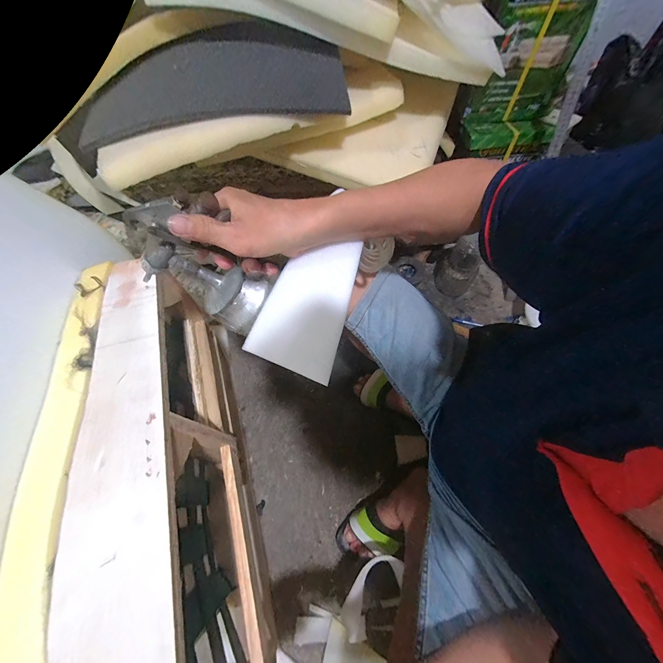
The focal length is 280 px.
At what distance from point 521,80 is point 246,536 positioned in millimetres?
1173

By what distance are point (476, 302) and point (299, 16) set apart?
2.561ft

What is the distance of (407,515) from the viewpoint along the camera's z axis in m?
0.521

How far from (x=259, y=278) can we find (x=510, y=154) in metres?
0.919

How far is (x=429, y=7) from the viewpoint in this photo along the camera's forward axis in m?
0.457

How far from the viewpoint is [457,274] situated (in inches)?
31.76

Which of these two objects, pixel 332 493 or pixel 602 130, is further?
pixel 602 130

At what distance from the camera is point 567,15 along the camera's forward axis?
62.6cm

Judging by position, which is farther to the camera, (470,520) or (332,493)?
(332,493)

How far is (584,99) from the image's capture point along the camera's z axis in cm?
87.3

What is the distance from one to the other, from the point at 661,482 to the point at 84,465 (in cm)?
43.8

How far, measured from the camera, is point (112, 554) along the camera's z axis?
0.248m

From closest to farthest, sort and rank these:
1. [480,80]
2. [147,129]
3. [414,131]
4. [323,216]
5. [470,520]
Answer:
1. [323,216]
2. [470,520]
3. [147,129]
4. [480,80]
5. [414,131]

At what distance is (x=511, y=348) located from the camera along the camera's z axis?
44.8 centimetres

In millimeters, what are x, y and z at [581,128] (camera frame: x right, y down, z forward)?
(771, -625, 865)

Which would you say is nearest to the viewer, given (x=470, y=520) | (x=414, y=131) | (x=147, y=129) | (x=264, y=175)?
(x=470, y=520)

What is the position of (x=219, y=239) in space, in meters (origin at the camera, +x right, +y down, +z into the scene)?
(-0.101, -0.083, 0.253)

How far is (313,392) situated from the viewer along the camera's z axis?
2.416 ft

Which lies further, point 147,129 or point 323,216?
point 147,129

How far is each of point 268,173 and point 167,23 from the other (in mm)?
334

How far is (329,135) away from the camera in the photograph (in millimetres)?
631

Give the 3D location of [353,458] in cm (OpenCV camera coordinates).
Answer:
(5.3, 31.0, 68.3)

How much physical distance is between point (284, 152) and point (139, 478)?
25.60 inches
